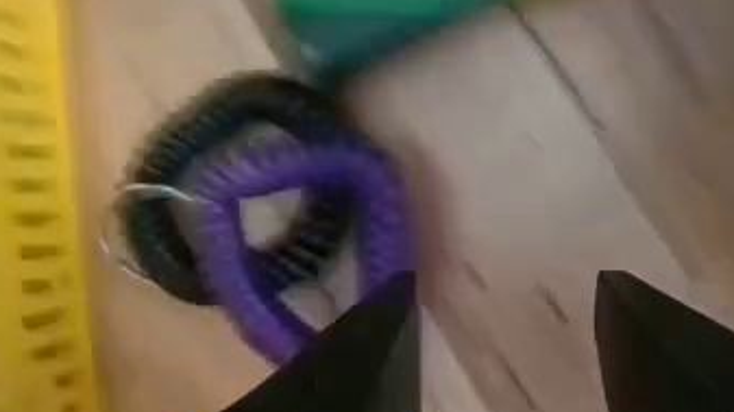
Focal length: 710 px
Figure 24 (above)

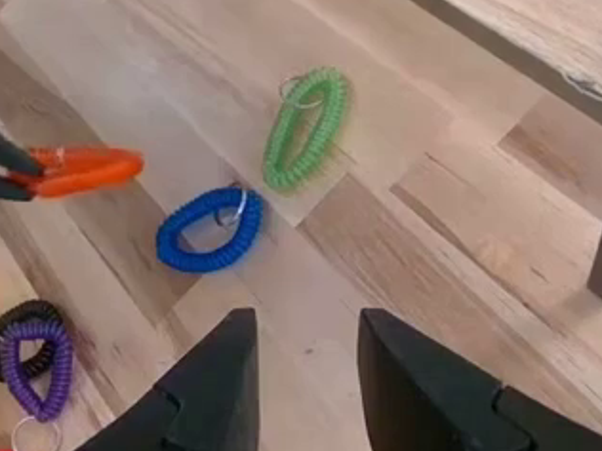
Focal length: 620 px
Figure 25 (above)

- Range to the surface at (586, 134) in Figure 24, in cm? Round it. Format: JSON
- {"value_cm": 12}
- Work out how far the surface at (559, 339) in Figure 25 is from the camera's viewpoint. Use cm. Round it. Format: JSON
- {"value_cm": 25}
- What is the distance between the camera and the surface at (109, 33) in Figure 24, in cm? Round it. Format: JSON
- {"value_cm": 18}
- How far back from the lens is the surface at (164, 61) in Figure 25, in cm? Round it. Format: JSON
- {"value_cm": 37}
